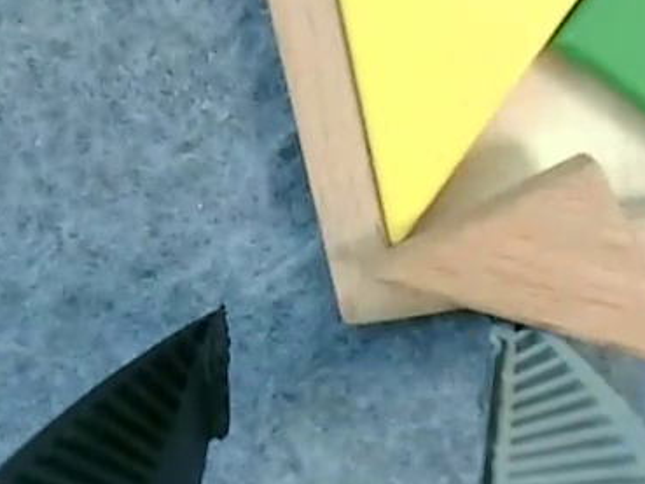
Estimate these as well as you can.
Estimate the distance from the camera to the spot at pixel <312, 145>. Tell me briefly. Answer: The spot at pixel <312, 145> sits about 11.2 cm away.
Estimate the distance from the camera to the wooden triangle at <554, 262>. Tell me briefly. Answer: The wooden triangle at <554, 262> sits about 10.6 cm away.
Estimate the distance from the camera to the tray at <289, 62>. Tell me briefly. Answer: The tray at <289, 62> sits about 10.9 cm away.
Estimate the distance from the camera to the spot at pixel <535, 140>. Tell me briefly. Answer: The spot at pixel <535, 140> sits about 11.3 cm away.
Estimate the distance from the camera to the spot at pixel <280, 339>. Tell me briefly. Answer: The spot at pixel <280, 339> sits about 13.1 cm away.
Estimate the distance from the camera to the spot at pixel <612, 276>. Tell me briefly. Answer: The spot at pixel <612, 276> sits about 10.6 cm away.
